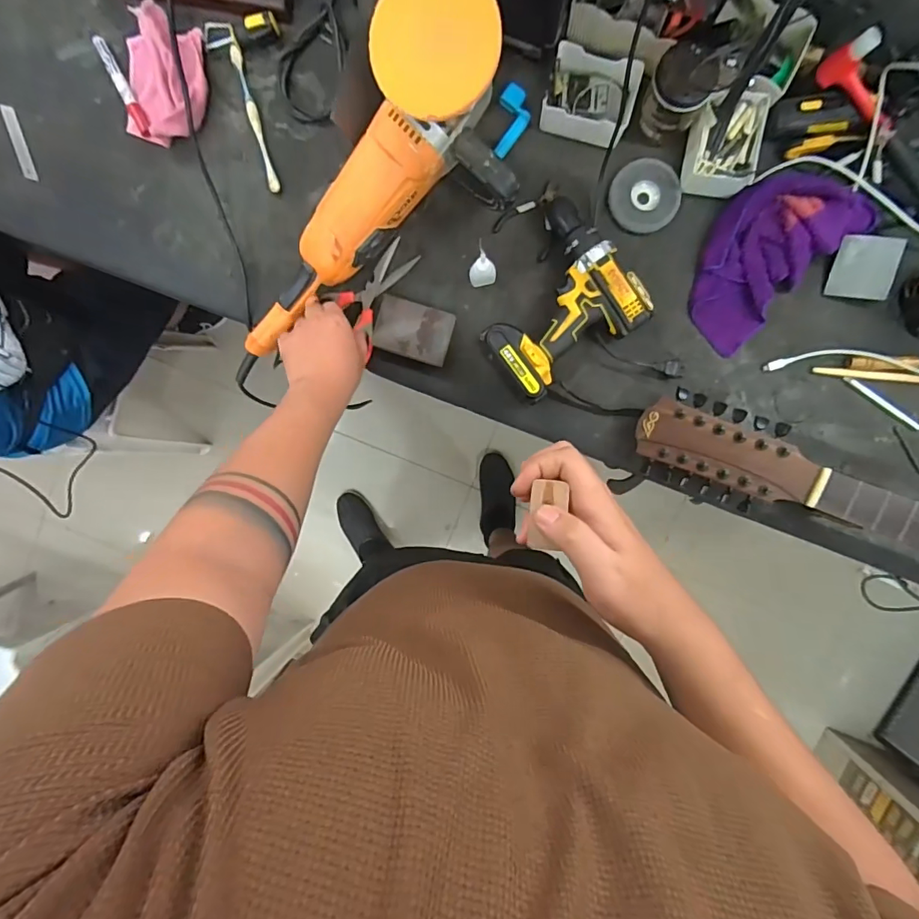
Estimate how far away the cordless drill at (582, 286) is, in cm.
61.7
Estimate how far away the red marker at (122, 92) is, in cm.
63.9
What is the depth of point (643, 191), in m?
0.622
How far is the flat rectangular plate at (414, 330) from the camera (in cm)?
65.6
